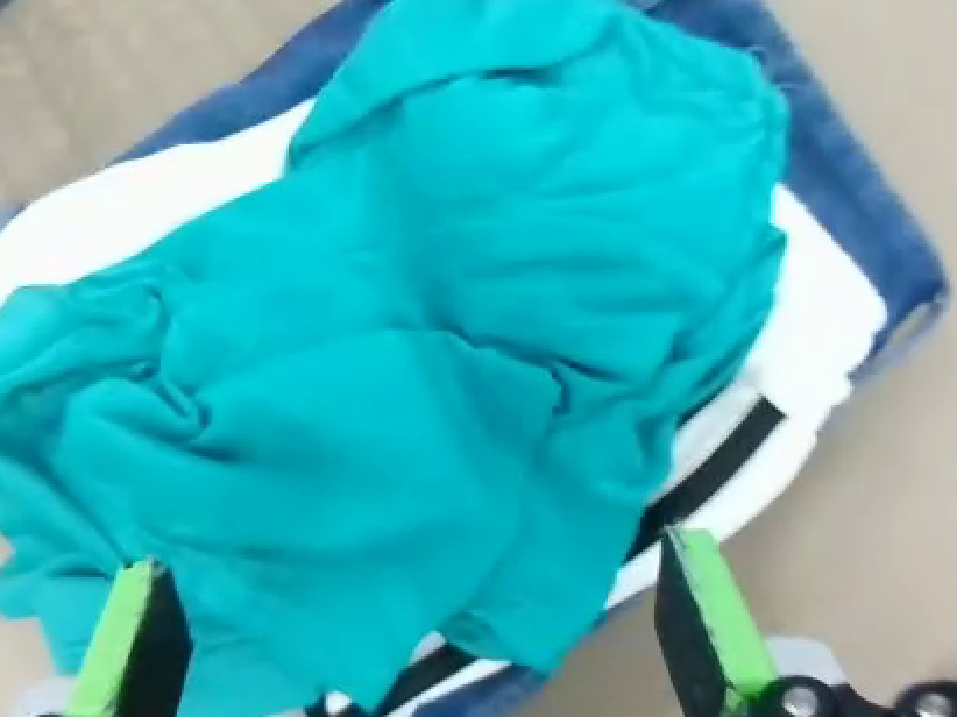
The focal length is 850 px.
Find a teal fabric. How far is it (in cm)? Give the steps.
Position in the image: (383, 394)
Edges: (261, 190), (594, 621)
Span in pixels = √((594 − 261)² + (621 − 190)²) = 545 px
Real span ≈ 15.9 cm
Depth = focal length × real span ÷ span in pixels = 850 × 15.9 ÷ 545 = 24.8 cm
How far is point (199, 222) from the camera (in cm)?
24.6
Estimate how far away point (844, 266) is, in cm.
22.1
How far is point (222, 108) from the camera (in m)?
0.258
